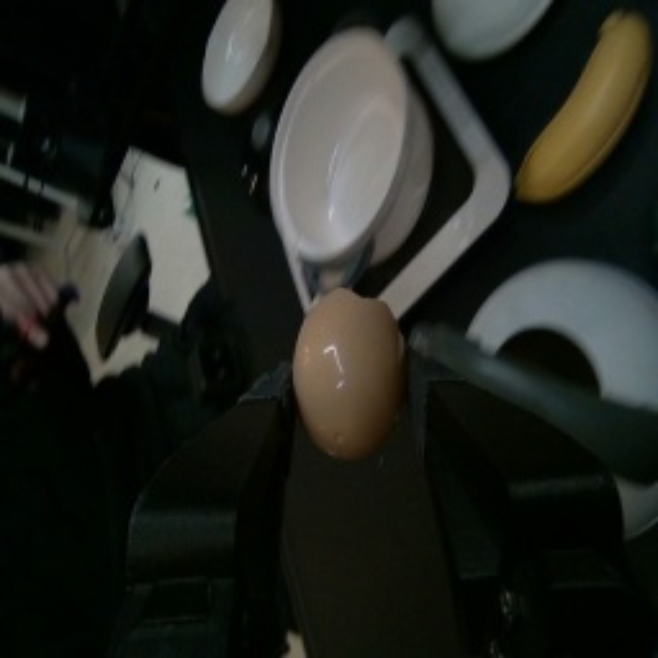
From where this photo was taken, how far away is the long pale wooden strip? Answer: I can't spot any long pale wooden strip.
